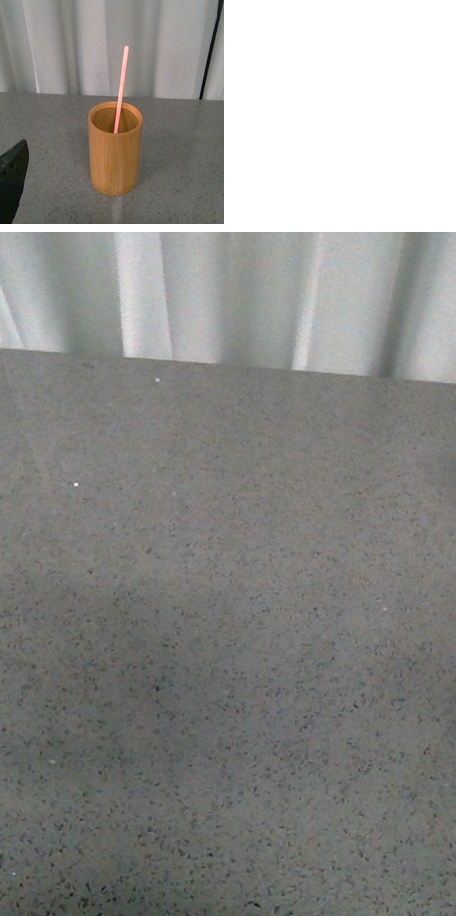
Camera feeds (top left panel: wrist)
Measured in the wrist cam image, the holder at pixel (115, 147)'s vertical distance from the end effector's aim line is 172 mm down.
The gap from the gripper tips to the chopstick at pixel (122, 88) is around 297 mm.
